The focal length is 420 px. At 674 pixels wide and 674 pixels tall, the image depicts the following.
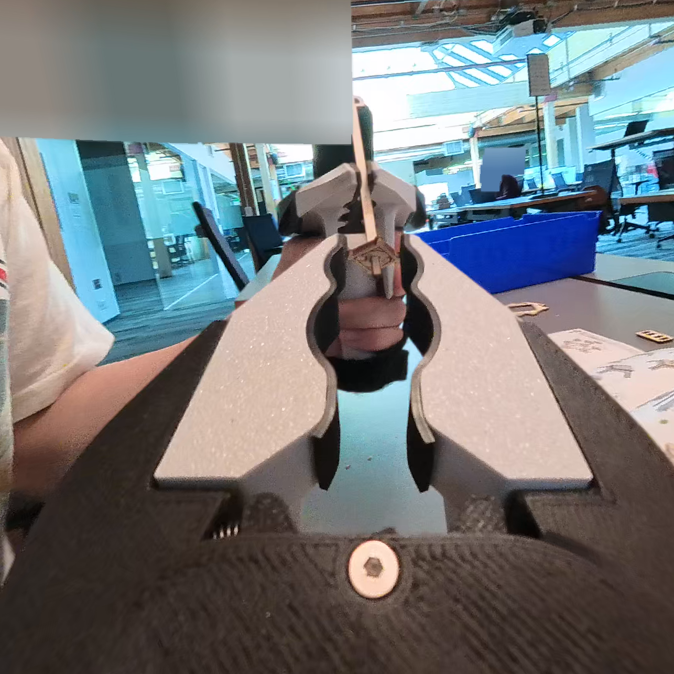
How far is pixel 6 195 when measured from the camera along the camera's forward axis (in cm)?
32.9

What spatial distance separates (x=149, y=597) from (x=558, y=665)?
0.144 feet

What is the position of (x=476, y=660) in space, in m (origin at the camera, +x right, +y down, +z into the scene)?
(0.015, 0.032, 0.047)

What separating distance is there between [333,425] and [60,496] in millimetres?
41

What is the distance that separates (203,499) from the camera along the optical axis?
0.219 ft

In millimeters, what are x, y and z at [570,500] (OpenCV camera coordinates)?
(34, 23, 62)

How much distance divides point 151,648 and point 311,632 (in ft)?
0.054

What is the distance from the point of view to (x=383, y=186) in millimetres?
161

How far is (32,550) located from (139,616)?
0.068ft

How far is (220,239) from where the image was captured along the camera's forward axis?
1.412m

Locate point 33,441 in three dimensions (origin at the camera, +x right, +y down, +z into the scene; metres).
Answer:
(-0.224, 0.071, 0.356)

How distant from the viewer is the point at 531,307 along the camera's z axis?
1.802 ft

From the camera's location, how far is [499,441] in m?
0.070

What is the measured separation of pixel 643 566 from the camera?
5.5 cm

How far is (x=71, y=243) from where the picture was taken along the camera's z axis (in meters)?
4.545

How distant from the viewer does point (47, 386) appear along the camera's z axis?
36.3cm
